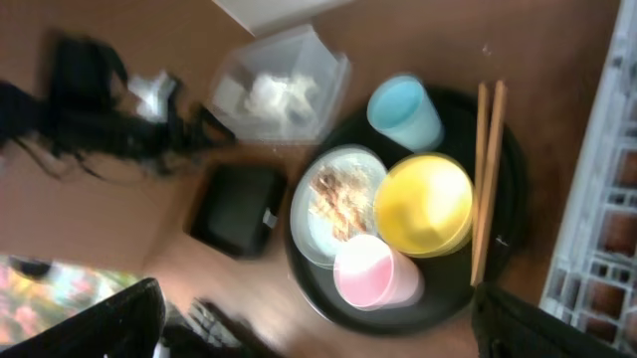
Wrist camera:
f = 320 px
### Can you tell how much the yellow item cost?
No, its price can't be seen.

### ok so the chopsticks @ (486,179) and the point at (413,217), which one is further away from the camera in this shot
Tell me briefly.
the point at (413,217)

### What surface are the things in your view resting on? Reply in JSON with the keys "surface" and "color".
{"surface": "tabletop", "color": "brown"}

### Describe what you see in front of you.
A round black tray on a brown surface holds blue, yellow and pink cup-like items, a pale dish and two thin brown sticks, with a clear container, a black box and a white wire rack nearby.

